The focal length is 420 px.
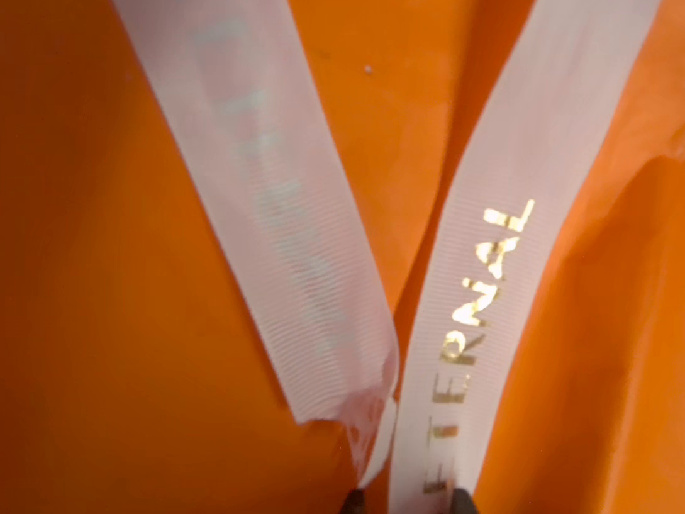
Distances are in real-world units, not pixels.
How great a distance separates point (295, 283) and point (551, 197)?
0.174 feet

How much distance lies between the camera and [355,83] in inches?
3.05

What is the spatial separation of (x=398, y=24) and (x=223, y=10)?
2.9 centimetres

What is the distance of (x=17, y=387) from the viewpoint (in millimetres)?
78

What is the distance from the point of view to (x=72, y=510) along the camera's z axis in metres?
0.08

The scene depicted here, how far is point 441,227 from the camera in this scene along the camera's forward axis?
7.8 cm

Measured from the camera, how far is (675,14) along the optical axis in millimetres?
78

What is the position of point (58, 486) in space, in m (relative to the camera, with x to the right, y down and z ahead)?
(-0.048, 0.037, 0.081)

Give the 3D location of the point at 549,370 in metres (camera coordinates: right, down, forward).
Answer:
(0.047, 0.024, 0.088)

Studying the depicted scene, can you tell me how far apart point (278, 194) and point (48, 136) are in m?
0.04

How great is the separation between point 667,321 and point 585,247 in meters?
0.03

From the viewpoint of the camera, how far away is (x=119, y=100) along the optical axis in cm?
7.4

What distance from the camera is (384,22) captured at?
7.6cm

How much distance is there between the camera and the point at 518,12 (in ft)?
0.24

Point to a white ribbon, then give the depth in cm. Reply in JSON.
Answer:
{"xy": [491, 265], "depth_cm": 8.0}
